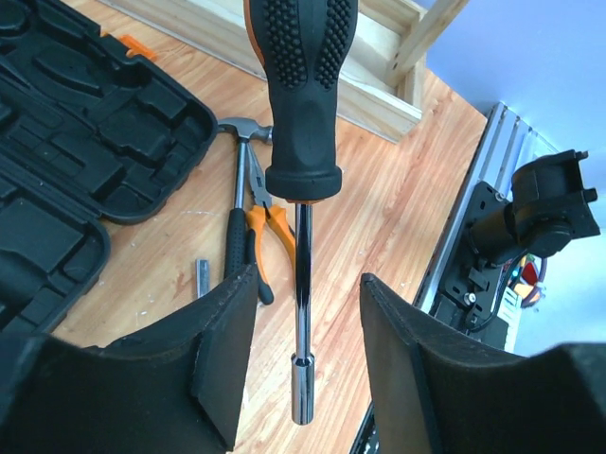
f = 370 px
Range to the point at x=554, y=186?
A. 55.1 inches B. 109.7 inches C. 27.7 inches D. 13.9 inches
D
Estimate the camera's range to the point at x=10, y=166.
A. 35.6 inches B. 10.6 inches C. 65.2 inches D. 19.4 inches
B
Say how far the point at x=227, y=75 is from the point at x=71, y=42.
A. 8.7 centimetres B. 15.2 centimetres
B
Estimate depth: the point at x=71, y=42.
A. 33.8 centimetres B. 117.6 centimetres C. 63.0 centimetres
A
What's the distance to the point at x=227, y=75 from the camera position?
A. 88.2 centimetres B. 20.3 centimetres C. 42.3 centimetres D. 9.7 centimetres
C
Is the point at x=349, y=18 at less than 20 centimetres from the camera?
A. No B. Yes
B
